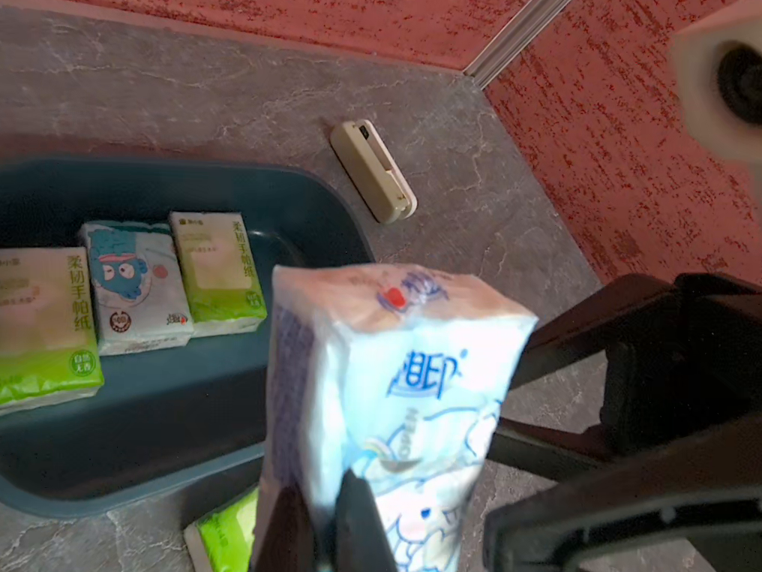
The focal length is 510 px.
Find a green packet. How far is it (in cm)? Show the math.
Position in the image: (36, 344)
Edges: (32, 248), (41, 406)
Span in the image = √((41 - 32)² + (406 - 248)²) = 158 px
True span ≈ 7.4 cm
Depth = focal length × true span / span in the image = 510 × 7.4 / 158 = 23.9 cm
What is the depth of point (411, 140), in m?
0.598
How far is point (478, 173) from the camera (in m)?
0.648
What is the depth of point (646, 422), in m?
0.149
